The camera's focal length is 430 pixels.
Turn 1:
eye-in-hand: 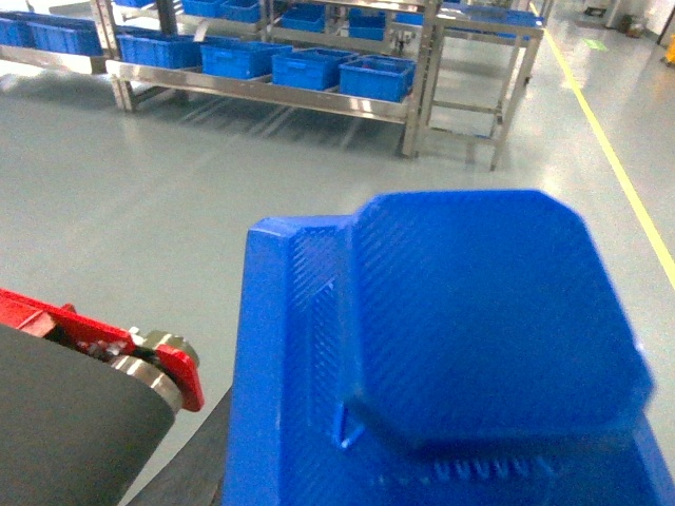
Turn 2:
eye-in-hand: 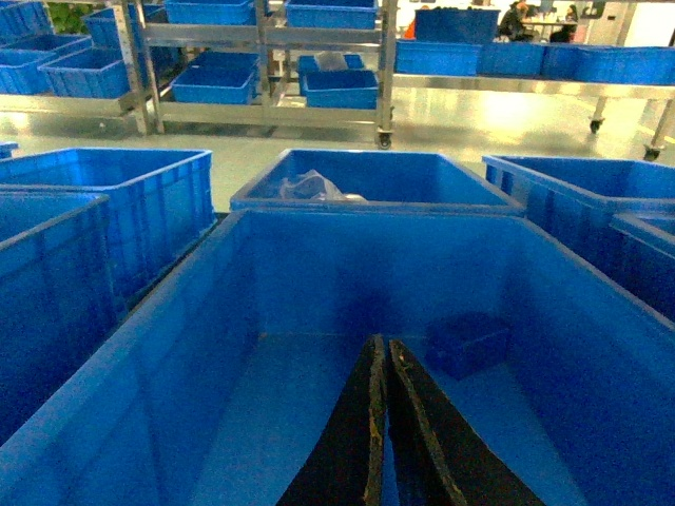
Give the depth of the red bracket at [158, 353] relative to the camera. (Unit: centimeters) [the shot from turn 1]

41.2 cm

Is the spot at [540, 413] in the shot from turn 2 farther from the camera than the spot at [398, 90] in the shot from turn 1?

nope

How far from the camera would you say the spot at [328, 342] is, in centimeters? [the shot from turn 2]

49.7 cm

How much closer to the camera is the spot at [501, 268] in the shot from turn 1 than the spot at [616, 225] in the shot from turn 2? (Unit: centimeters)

41.2 cm

